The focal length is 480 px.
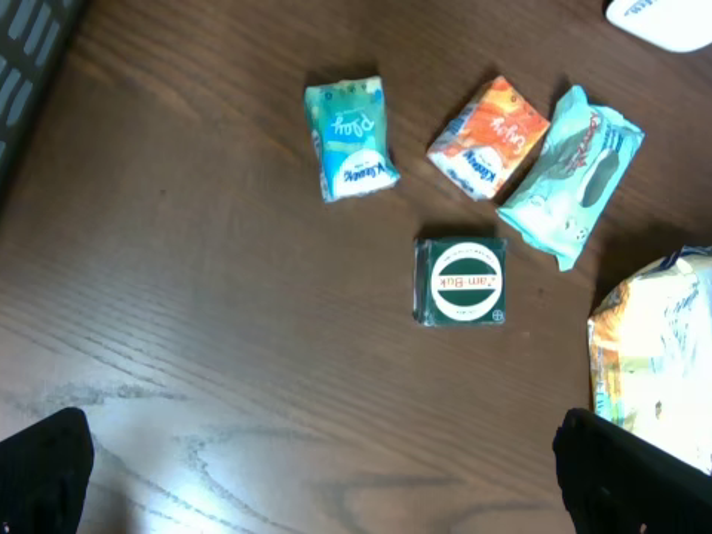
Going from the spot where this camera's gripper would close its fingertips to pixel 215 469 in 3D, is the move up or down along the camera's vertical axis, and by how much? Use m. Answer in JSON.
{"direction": "down", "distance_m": 0.111}

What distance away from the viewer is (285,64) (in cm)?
33.2

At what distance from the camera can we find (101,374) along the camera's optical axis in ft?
1.03

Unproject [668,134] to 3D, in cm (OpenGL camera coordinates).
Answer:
(25.7, 11.0, -41.6)

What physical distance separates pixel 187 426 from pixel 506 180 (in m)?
0.28

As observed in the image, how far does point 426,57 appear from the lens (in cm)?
35.8

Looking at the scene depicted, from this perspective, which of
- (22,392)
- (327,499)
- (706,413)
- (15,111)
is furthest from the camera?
(706,413)

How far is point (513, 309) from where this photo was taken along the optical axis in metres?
0.39

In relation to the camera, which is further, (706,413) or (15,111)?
(706,413)

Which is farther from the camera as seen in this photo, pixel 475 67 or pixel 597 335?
pixel 597 335

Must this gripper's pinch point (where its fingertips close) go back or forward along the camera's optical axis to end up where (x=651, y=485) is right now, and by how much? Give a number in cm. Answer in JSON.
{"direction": "back", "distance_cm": 2.6}

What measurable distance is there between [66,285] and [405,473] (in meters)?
0.28

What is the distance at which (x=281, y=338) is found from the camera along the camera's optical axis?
1.127 feet

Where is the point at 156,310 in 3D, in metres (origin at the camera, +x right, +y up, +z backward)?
(-0.137, -0.030, -0.320)

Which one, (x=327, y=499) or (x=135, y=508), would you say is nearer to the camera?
(x=135, y=508)

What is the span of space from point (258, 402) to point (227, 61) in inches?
9.43

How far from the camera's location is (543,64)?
383 millimetres

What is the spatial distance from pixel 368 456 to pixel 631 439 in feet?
1.02

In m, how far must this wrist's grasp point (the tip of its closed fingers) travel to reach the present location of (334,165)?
0.24

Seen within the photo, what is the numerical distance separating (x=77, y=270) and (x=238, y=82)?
16.7 centimetres

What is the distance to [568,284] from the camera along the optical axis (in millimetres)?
400

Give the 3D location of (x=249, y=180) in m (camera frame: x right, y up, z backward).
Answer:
(-0.074, 0.060, -0.331)

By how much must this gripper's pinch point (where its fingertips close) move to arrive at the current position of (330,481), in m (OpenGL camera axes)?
(-0.012, -0.127, -0.264)

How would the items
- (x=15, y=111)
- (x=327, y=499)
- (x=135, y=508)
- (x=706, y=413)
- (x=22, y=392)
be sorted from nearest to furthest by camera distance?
(x=15, y=111), (x=22, y=392), (x=135, y=508), (x=327, y=499), (x=706, y=413)

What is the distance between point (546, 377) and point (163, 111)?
13.90 inches

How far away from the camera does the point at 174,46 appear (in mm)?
313

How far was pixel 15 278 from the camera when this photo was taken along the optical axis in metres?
0.30
